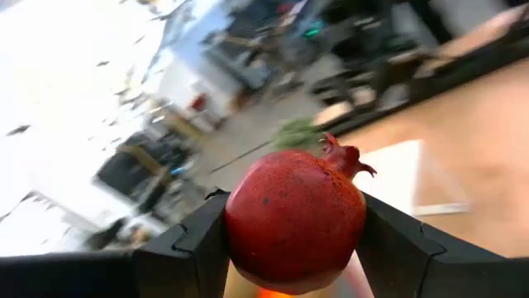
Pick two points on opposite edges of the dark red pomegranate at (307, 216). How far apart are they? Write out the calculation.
True size ≈ 4.0 cm
Edges: (242, 180), (356, 244)
Apparent size = √((356 - 242)² + (244 - 180)²) = 131 px
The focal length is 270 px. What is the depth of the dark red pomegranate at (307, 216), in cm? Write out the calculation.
Depth = focal length × true size / apparent size = 270 × 4.0 / 131 = 8.2 cm
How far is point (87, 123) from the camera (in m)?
3.90
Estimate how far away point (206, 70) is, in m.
5.18
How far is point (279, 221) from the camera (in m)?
0.08
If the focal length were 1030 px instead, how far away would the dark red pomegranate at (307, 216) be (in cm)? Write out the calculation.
Depth = focal length × true size / apparent size = 1030 × 4.0 / 131 = 31.5 cm
